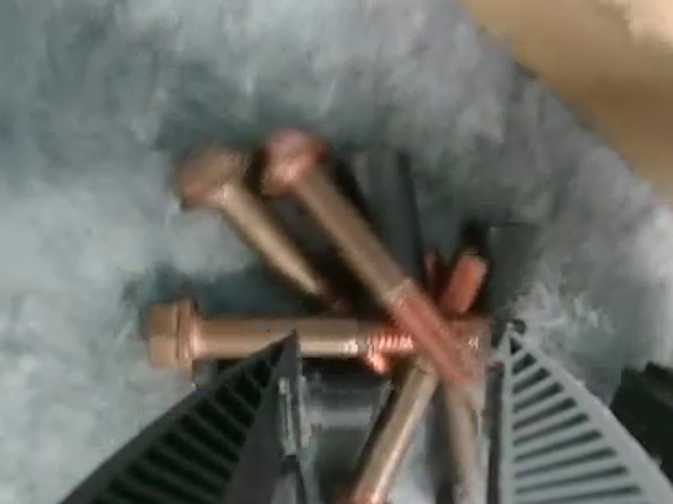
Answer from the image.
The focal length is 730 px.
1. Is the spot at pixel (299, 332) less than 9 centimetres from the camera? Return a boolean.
False
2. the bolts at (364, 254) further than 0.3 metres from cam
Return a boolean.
False
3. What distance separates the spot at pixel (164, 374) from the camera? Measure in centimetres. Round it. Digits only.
16
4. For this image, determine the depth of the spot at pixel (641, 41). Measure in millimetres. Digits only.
152
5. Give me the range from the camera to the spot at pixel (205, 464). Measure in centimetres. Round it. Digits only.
10
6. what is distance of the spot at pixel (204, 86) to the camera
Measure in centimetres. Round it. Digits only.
16
